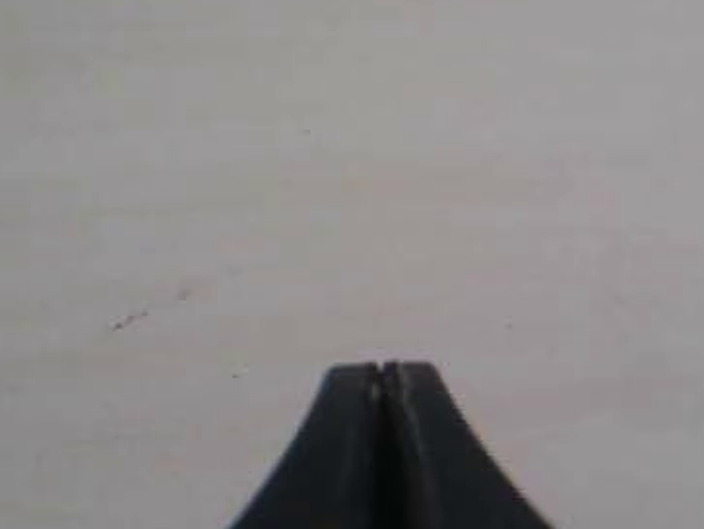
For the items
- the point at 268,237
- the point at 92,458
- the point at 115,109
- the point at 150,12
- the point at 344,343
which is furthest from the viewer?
the point at 150,12

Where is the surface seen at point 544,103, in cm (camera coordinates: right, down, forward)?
(10.2, -8.5, 50.0)

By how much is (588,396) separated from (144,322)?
0.555 feet

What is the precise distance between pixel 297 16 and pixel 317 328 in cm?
26.9

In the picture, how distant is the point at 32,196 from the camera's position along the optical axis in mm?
435

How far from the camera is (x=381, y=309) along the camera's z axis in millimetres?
381

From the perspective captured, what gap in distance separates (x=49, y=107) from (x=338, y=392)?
0.424m

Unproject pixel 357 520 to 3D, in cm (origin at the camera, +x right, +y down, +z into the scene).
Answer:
(0.1, 2.2, 8.4)

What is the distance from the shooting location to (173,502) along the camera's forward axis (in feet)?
1.033

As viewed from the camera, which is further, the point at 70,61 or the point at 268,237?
the point at 70,61

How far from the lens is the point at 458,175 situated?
45.0 cm

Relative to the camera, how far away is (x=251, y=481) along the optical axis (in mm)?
321

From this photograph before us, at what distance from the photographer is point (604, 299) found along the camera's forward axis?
386 mm

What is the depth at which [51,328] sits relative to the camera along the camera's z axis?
373 millimetres

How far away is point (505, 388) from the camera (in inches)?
13.80

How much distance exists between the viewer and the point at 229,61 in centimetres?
53.1

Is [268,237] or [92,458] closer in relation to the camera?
[92,458]

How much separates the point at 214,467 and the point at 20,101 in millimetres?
262

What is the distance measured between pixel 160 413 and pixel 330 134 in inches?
7.36

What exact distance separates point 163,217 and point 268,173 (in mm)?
55

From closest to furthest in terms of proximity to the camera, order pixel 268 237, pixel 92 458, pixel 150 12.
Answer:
pixel 92 458 < pixel 268 237 < pixel 150 12

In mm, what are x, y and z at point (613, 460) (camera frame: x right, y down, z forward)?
(88, 65, 327)

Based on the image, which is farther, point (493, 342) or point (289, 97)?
point (289, 97)
